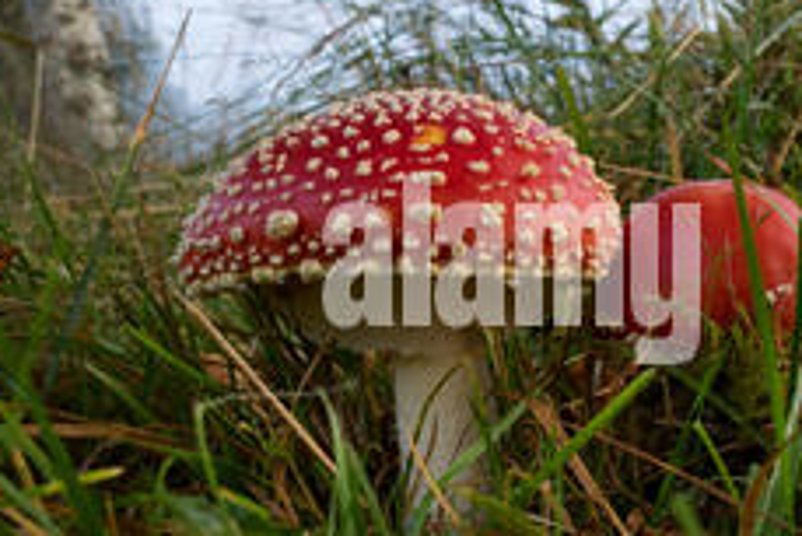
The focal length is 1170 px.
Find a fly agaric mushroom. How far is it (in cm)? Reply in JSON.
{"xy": [436, 246], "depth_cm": 31.3}
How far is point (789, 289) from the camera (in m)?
0.37
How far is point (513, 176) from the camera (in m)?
0.33
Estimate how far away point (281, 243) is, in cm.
32.2
